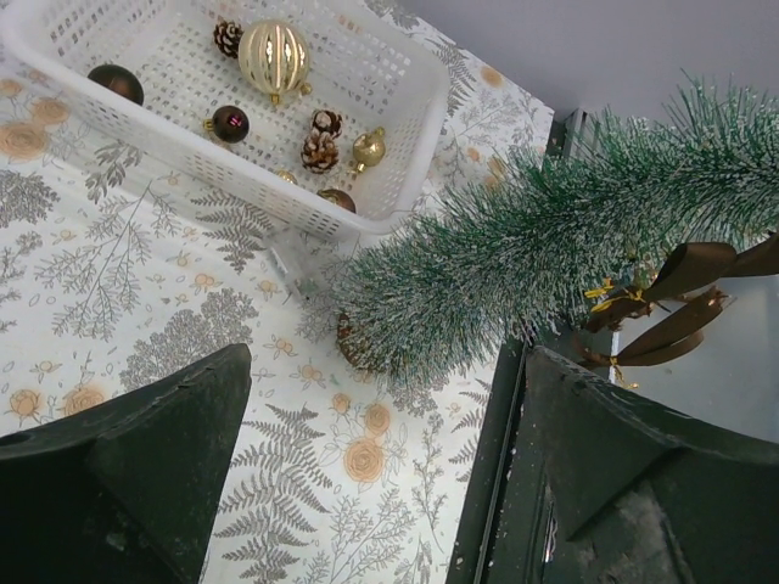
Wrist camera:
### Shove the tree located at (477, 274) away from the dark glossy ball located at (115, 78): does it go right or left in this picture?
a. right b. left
a

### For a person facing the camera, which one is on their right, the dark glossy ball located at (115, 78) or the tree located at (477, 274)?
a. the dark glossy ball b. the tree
a

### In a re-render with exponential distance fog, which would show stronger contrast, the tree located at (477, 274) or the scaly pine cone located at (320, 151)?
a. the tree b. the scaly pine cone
a

